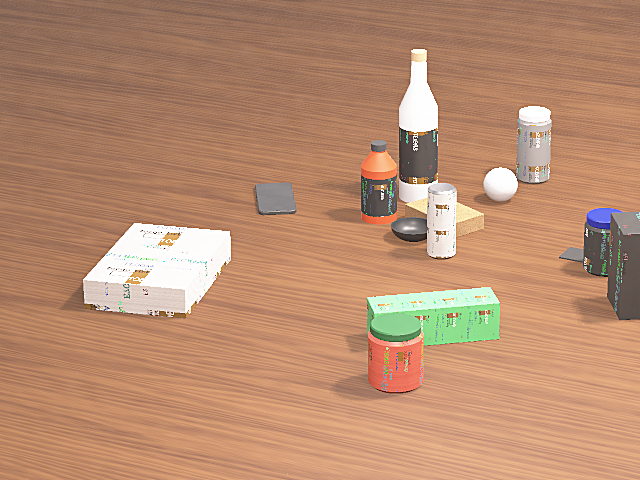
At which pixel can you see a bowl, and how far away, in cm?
(410, 229), 396.2 cm

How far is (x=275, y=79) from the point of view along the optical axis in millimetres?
4834

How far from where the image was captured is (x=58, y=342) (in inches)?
139.25

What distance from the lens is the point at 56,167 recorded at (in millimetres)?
4318

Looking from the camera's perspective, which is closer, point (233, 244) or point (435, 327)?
point (435, 327)

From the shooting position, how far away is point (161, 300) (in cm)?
361.6

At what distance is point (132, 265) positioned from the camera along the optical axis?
12.120 feet

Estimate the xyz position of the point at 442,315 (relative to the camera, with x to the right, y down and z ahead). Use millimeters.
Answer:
(205, 126, 3487)

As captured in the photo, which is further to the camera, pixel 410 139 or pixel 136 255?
pixel 410 139

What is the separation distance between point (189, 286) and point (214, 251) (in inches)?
5.76

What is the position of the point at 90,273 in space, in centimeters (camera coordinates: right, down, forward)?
(-40.3, 5.9, 366.4)

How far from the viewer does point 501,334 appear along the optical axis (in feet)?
11.62

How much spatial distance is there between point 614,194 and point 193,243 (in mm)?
889

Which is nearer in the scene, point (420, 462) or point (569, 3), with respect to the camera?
point (420, 462)

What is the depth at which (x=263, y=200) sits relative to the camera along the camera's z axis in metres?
4.11

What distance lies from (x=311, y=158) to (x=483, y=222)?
51.8 cm

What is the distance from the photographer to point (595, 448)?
124.52 inches

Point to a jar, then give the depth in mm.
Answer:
[533, 145], 4152 mm

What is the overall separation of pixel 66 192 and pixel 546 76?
124.8 centimetres
